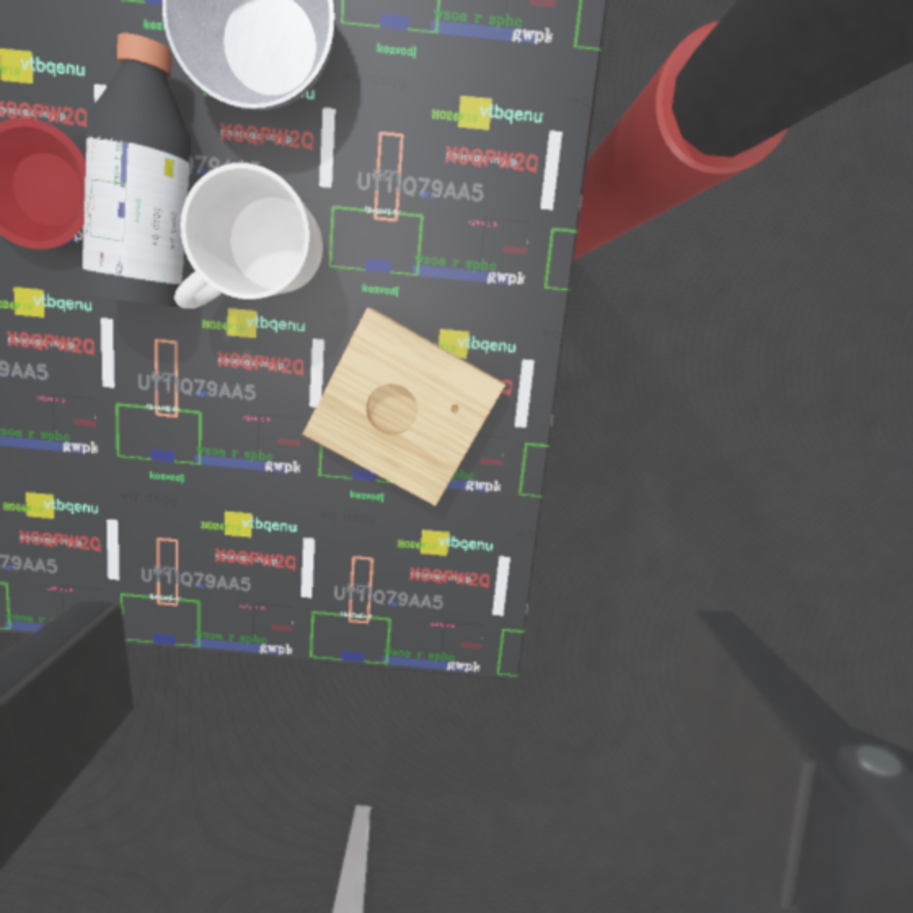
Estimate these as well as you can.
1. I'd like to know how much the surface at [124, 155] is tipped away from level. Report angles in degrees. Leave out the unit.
11
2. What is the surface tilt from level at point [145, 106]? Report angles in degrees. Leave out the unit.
41
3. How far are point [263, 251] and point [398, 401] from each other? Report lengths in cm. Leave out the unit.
14
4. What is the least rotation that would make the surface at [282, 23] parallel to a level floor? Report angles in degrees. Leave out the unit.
0
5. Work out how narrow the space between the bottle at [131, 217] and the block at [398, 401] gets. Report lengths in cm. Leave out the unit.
11
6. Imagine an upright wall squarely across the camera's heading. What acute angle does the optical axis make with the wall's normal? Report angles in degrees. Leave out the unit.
77
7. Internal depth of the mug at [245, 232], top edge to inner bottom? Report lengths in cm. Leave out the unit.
6
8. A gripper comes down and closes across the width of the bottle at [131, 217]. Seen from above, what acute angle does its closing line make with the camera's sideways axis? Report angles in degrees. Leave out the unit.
7
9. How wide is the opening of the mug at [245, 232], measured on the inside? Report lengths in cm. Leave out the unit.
7
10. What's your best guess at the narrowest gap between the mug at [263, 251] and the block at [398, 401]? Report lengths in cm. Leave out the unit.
4
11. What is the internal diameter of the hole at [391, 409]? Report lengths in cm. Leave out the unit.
4
